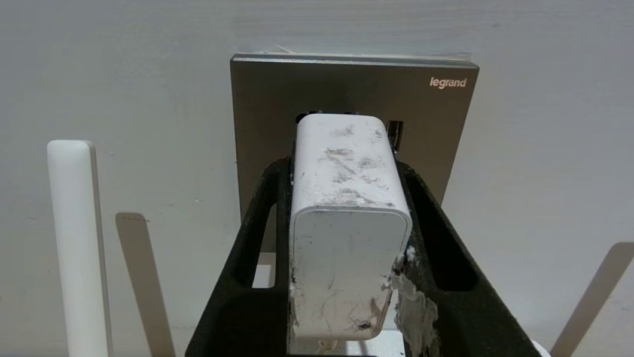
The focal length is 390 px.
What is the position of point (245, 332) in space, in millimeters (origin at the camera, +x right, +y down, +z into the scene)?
(-13, 28, 69)

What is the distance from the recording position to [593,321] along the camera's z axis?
0.221 metres

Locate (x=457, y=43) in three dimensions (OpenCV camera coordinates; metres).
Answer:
(0.048, -0.046, 0.134)

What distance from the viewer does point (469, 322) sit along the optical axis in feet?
0.232

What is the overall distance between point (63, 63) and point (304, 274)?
4.43 inches

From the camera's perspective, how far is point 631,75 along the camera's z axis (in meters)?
0.144

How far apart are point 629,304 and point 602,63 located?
0.150 metres

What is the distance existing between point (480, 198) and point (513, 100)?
0.145ft

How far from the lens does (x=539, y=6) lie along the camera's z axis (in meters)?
0.130

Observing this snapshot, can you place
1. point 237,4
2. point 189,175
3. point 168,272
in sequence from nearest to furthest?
point 237,4
point 189,175
point 168,272

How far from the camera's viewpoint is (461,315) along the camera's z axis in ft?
0.236

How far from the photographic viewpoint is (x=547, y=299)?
0.684 feet

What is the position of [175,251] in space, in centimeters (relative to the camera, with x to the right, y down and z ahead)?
(-6.6, 3.4, 17.9)

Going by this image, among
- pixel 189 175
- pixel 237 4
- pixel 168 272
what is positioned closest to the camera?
pixel 237 4

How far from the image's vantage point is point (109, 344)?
0.431 feet

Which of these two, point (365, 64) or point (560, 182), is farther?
point (560, 182)

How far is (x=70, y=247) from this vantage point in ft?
0.392

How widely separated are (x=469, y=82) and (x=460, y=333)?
0.305ft

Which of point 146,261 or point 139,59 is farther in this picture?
point 146,261

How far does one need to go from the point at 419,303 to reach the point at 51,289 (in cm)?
19.2

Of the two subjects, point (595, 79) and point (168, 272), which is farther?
point (168, 272)

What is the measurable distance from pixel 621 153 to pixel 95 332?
0.694 feet

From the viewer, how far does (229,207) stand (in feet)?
0.550
